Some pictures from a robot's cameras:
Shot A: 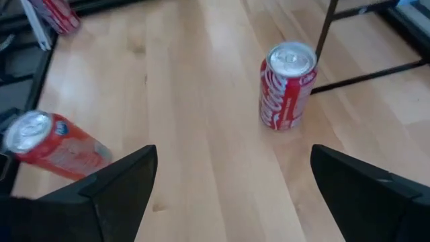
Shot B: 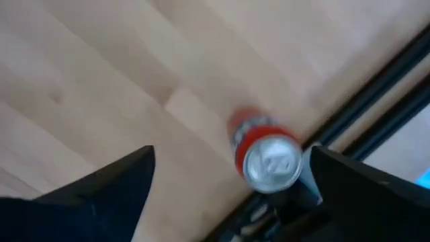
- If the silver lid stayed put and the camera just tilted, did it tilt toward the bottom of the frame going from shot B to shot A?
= yes
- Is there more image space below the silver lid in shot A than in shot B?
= yes
